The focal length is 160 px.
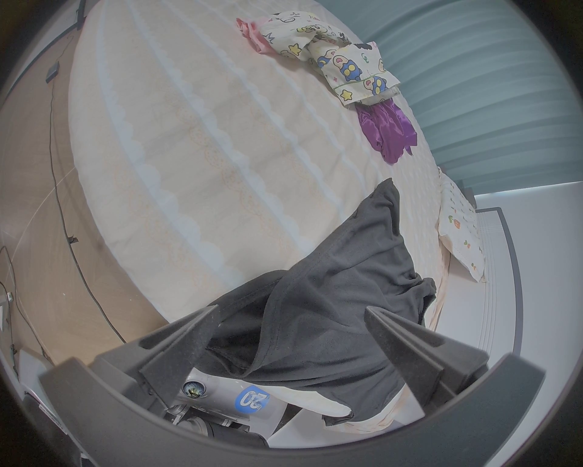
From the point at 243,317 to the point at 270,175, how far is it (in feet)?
0.456

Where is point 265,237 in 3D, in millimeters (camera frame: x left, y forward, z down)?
(23, 150, 4)

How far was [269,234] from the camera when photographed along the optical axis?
15.2cm

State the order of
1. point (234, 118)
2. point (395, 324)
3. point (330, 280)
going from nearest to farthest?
point (395, 324)
point (234, 118)
point (330, 280)

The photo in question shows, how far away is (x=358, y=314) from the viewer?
20.3 cm

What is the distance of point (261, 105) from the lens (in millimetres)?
158

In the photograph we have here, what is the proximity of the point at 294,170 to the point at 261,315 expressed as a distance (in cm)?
15.6

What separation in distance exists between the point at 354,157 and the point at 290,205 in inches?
6.34

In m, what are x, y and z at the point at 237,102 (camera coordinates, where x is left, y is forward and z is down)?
(0.060, 0.143, -0.149)

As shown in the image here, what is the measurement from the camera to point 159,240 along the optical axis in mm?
103

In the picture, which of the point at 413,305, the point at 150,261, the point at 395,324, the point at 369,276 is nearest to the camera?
the point at 395,324

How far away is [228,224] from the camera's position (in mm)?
132

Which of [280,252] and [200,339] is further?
[280,252]

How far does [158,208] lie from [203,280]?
7.0 centimetres

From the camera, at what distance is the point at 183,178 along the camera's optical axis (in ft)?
0.376

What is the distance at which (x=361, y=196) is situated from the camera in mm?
236

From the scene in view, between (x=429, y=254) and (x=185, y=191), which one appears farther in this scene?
(x=429, y=254)

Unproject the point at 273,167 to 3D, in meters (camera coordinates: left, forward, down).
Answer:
(0.018, 0.161, -0.070)

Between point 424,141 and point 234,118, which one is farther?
point 424,141

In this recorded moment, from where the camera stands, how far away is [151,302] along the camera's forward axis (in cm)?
9.7

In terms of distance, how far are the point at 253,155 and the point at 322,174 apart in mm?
92

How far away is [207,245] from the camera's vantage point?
122mm

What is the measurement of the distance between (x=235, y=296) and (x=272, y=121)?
0.194m
